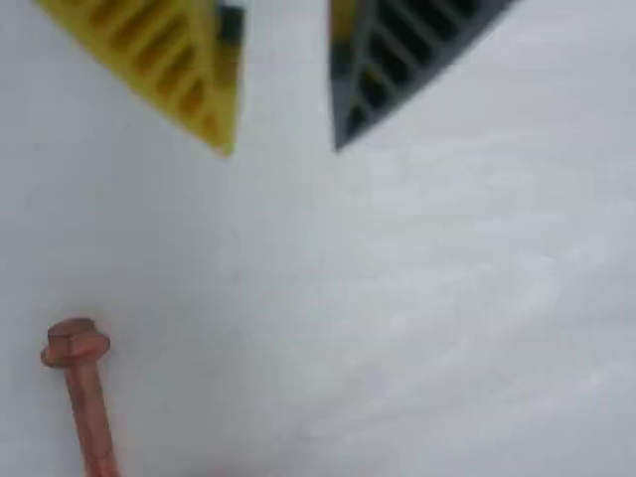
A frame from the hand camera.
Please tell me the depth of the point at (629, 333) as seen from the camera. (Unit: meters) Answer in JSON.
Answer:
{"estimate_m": 0.241}
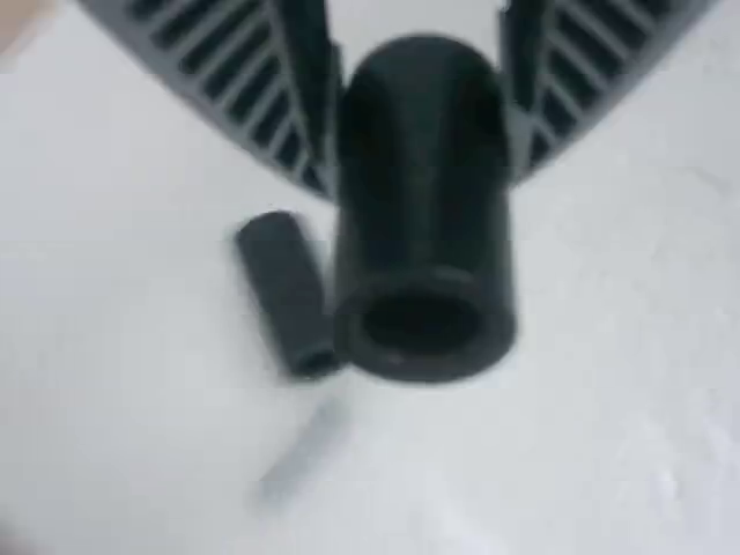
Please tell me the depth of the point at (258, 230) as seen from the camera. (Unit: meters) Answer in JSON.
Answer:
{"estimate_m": 0.213}
